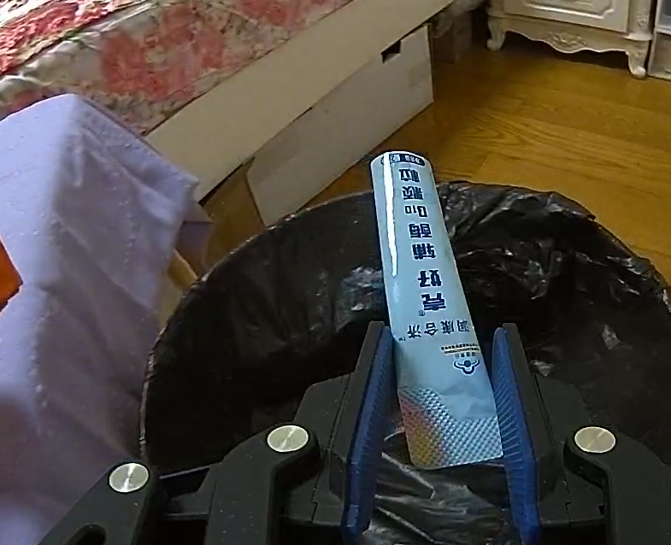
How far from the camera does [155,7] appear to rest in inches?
26.81

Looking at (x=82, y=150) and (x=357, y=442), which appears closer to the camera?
(x=357, y=442)

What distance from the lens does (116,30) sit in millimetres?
646

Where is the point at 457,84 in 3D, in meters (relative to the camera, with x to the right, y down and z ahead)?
(0.355, -0.563, 1.473)

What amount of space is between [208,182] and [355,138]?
0.461m

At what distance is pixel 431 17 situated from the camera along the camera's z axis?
50.98 inches

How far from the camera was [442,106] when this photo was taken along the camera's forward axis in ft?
4.587

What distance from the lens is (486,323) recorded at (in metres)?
0.273

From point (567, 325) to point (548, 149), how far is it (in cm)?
103.4

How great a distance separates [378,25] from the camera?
1.122 m

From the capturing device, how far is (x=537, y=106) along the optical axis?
132.6 centimetres

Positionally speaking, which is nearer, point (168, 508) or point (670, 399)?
point (168, 508)

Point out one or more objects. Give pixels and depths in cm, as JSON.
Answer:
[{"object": "bin", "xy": [614, 257], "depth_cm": 24.8}]

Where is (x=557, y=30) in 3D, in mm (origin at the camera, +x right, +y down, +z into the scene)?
(670, -750, 1402)

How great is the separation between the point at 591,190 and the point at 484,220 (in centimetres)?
92.0

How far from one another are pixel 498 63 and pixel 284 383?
1507 millimetres

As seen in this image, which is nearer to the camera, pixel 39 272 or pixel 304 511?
pixel 304 511

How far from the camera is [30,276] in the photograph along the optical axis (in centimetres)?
22.4
